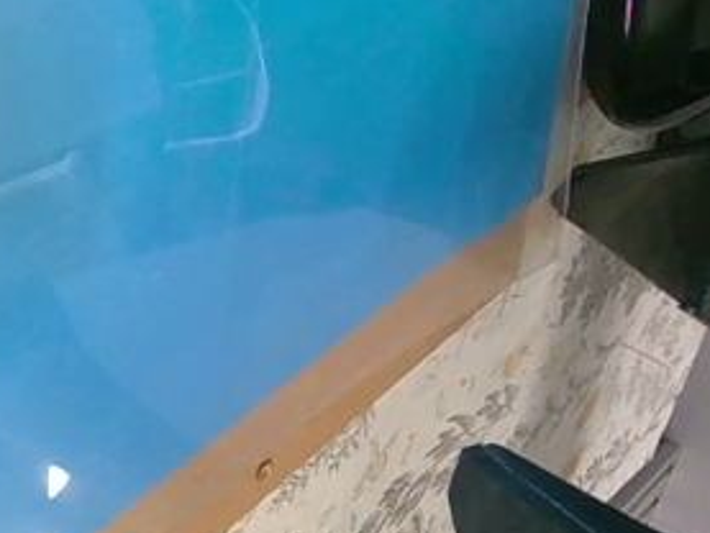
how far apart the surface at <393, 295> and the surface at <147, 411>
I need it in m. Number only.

0.089

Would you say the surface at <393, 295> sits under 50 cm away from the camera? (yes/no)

Yes

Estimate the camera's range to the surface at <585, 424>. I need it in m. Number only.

0.537

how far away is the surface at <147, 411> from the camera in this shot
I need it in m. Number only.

0.205

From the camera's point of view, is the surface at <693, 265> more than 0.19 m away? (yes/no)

Yes

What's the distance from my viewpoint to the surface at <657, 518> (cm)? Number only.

83.8

